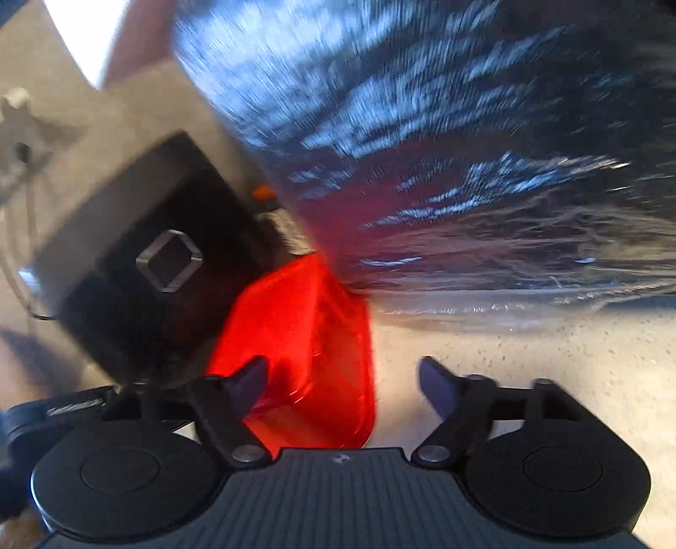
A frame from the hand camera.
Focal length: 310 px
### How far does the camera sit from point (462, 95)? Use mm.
about 91 mm

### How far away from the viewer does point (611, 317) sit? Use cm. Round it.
about 12 cm

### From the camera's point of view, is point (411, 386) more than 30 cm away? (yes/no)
no

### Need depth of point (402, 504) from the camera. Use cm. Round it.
about 4 cm

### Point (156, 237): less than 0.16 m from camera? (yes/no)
no

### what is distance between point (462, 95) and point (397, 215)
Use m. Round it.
about 0.07 m

